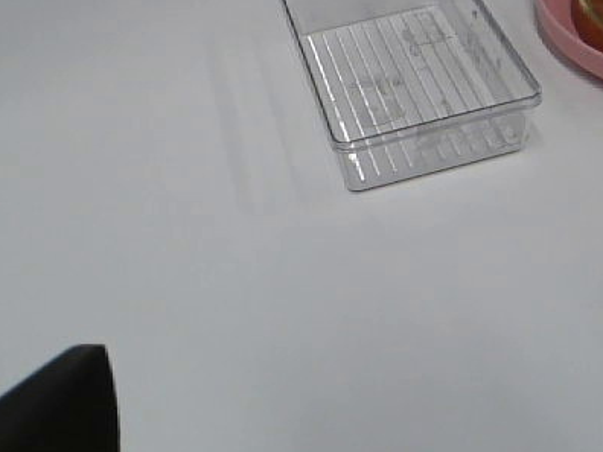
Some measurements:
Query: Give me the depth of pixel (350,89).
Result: Roughly 541 millimeters.
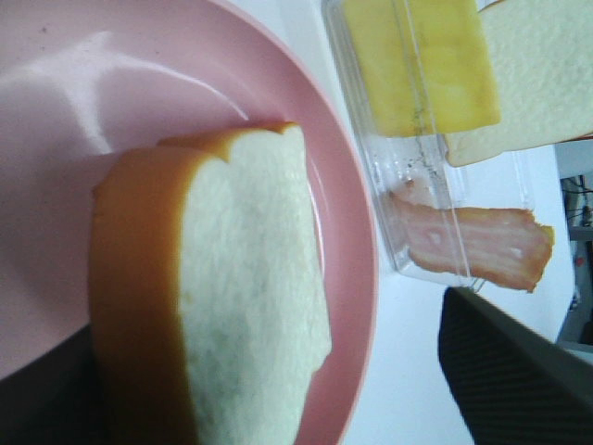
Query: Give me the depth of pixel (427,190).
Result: Roughly 258 millimeters.
